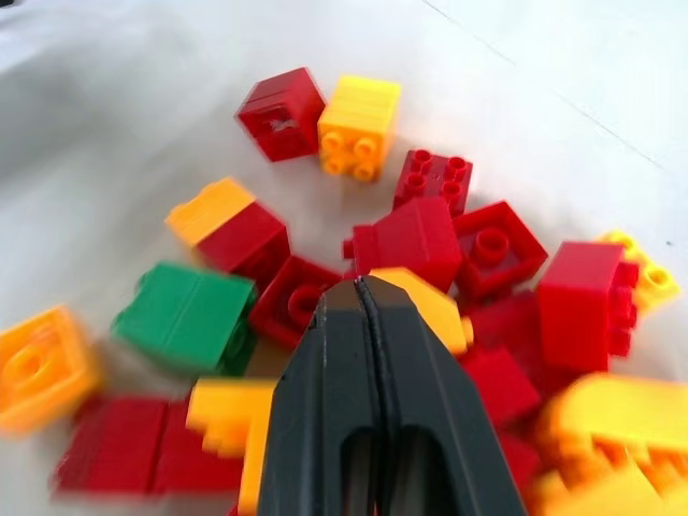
Can you estimate how wide the green block at (187, 314) actually is? Answer in centimetres. Round it. Answer: ~4 cm.
How much distance separates the camera from the green block at (187, 314)? Answer in centimetres. Round it. Answer: ~13 cm.
